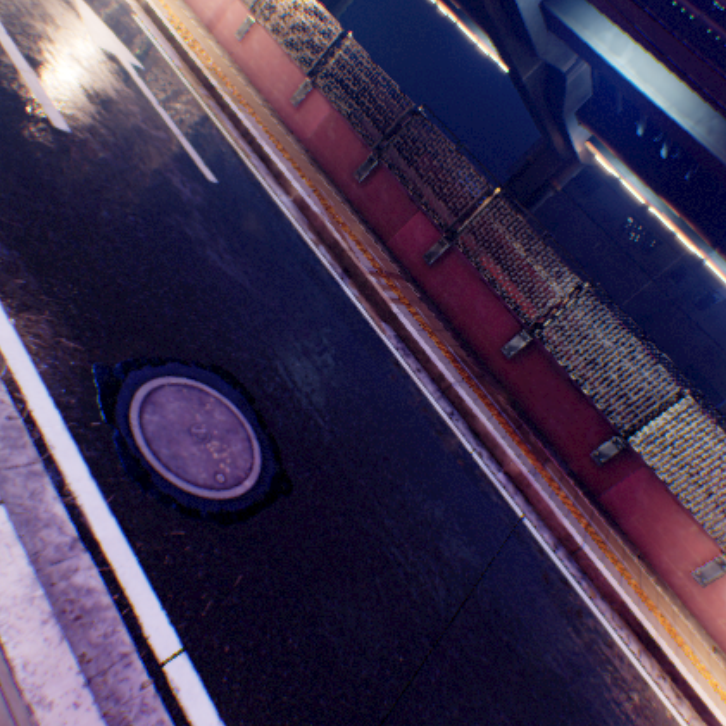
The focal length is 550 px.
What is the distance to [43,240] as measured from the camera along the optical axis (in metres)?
4.28

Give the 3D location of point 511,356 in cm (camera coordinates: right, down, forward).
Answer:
(266, -15, 966)

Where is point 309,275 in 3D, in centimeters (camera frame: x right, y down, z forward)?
(-72, -124, 759)

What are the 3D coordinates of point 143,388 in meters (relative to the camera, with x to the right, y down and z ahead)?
(-1.52, 0.16, 3.99)

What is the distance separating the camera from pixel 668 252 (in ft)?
150

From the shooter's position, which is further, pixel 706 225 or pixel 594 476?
pixel 706 225

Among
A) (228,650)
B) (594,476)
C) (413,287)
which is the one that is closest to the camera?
(228,650)

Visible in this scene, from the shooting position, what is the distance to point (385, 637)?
13.3 feet

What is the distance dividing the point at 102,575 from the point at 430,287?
27.2 ft

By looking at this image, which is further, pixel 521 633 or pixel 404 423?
pixel 404 423

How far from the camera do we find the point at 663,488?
8.73 meters

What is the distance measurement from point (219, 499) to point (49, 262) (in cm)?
215

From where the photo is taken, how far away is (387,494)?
530 cm

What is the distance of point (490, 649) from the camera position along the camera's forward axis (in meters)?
4.82

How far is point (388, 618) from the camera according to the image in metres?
4.20

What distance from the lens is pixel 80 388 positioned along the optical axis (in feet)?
11.8

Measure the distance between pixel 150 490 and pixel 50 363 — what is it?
3.36ft

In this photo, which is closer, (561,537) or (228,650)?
(228,650)

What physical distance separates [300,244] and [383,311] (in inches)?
63.8

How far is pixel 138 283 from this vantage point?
475 cm

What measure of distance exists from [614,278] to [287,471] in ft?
164

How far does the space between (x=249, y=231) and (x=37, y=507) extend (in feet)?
15.9

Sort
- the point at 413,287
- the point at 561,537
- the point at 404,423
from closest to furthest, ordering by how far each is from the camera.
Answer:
the point at 404,423 < the point at 561,537 < the point at 413,287
